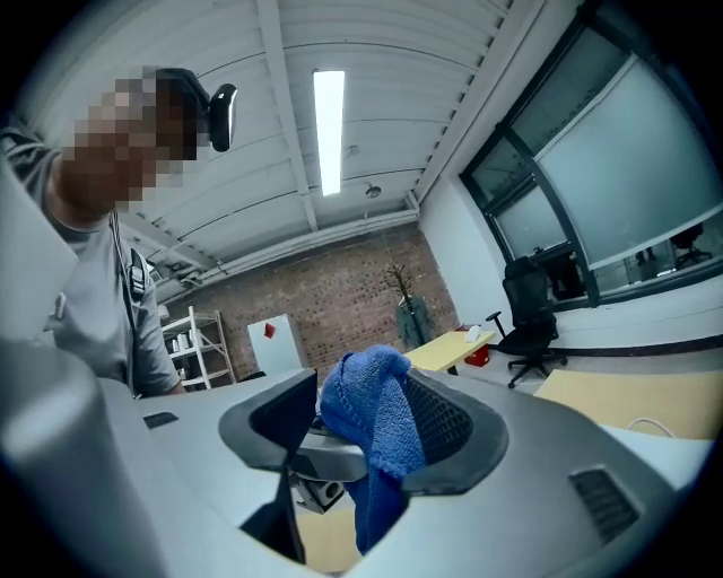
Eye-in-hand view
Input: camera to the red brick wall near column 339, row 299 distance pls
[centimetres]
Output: I'd estimate 272.7 cm.
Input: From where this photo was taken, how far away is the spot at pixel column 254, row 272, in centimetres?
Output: About 267.8 cm.
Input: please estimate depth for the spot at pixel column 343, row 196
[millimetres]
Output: Estimated at 2401 mm.
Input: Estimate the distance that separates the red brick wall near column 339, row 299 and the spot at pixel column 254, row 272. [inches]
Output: Somewhere around 61.0 in.
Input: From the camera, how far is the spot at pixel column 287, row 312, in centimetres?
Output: I'd say 260.7 cm.
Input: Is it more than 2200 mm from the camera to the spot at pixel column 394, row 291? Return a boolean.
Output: true
